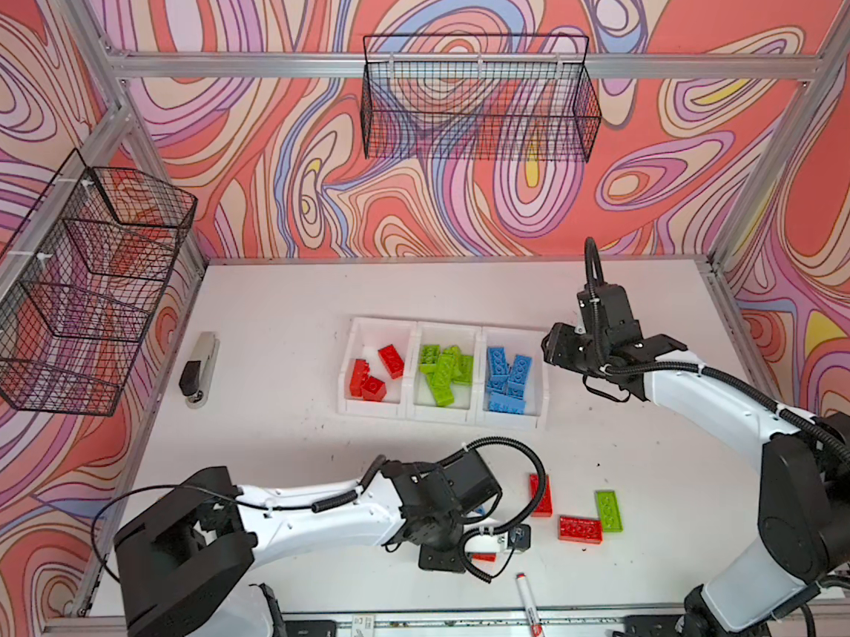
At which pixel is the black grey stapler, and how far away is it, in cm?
(195, 380), 98.2 cm
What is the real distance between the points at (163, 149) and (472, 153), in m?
0.600
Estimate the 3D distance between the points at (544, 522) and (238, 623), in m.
0.476
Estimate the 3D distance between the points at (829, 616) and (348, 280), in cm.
102.5
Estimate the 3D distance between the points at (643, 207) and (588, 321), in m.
0.556
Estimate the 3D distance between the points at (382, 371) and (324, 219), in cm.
39.0
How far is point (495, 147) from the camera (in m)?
1.081
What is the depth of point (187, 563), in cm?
42.1
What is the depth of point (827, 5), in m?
0.871
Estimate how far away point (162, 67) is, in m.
0.911
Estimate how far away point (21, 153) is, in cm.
73.5
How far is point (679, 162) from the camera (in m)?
1.111
